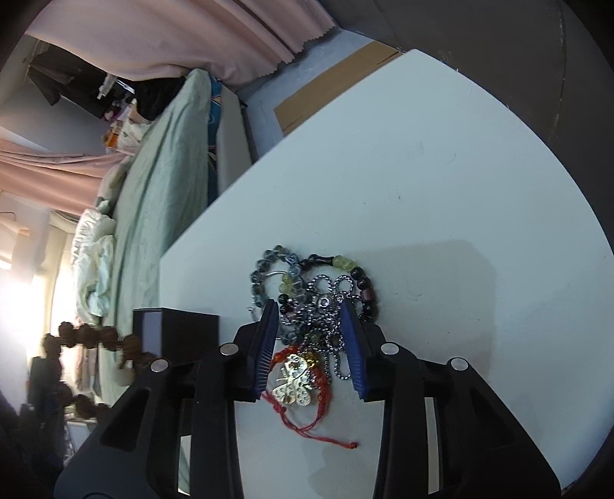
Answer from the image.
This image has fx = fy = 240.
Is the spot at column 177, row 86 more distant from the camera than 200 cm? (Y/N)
N.

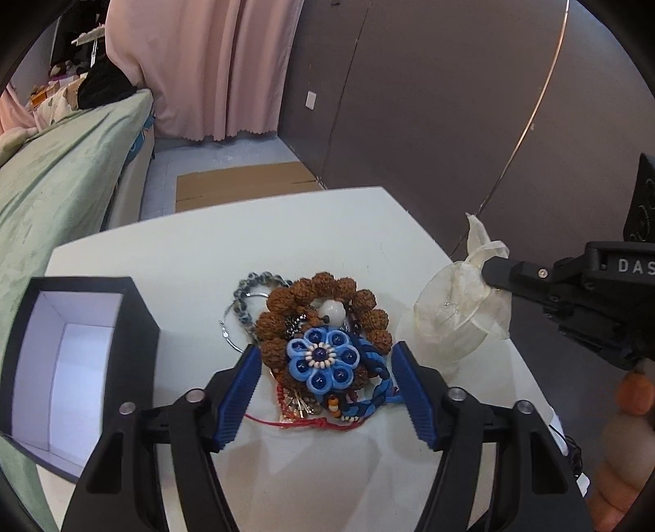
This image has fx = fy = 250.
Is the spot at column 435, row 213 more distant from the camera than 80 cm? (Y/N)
N.

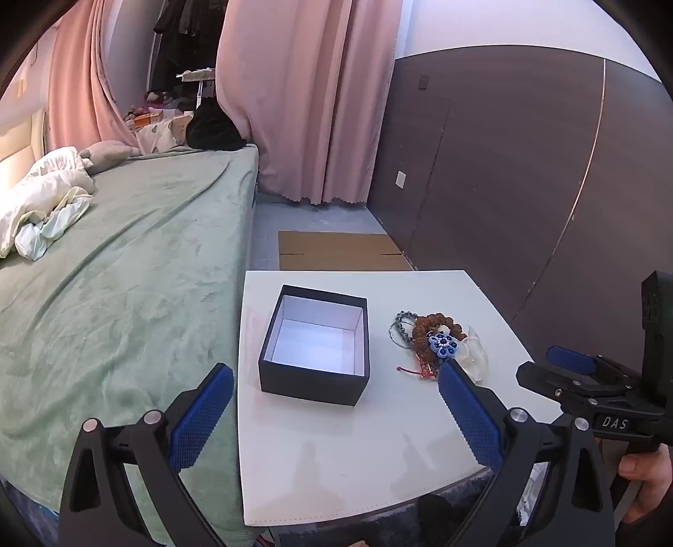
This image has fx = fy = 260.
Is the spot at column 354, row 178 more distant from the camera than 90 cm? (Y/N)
Y.

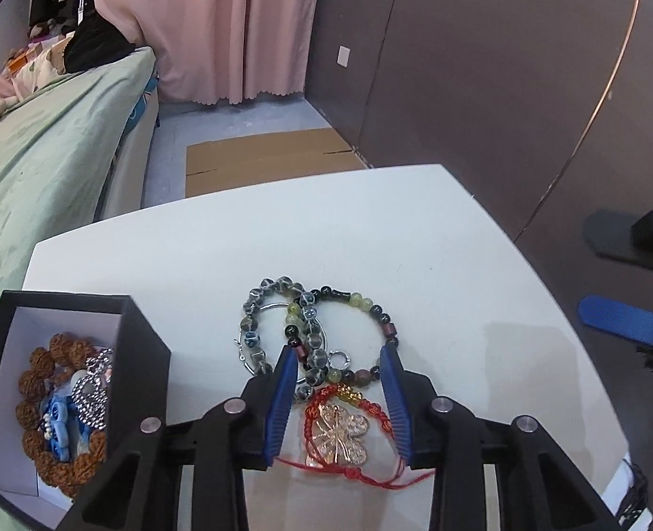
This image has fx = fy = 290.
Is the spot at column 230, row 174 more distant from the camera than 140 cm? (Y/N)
N.

